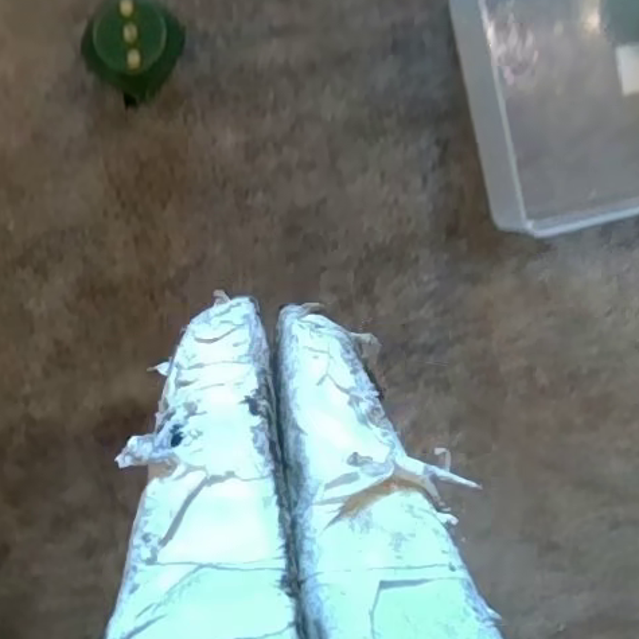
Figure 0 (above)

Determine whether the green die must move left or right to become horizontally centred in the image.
right
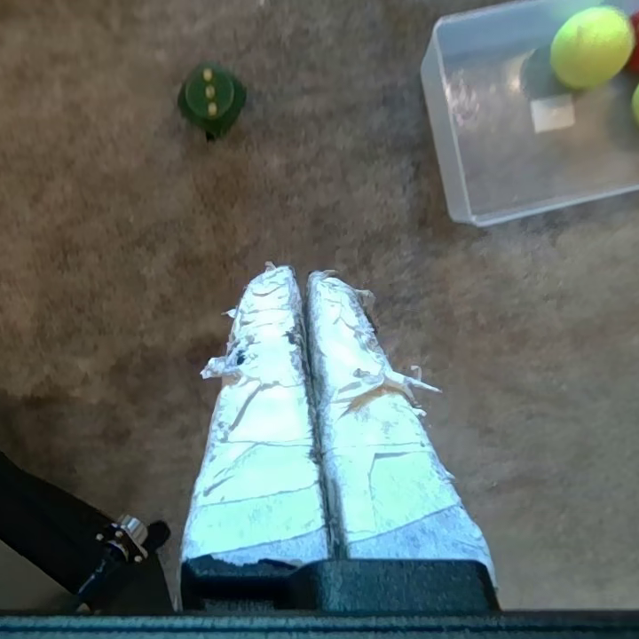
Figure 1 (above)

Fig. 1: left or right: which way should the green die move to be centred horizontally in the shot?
right
